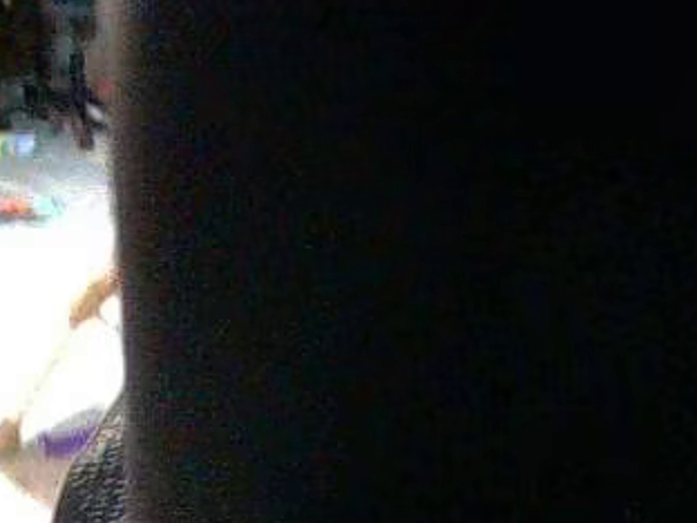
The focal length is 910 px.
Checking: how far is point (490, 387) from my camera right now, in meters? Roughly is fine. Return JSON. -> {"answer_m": 0.06}
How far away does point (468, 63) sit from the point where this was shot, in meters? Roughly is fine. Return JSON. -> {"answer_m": 0.05}
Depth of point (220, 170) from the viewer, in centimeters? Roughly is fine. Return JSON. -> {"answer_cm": 5}
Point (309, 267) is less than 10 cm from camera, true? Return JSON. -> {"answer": true}
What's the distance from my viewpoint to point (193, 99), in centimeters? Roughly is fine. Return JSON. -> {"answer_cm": 5}
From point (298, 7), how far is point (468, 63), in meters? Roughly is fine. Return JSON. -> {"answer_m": 0.01}
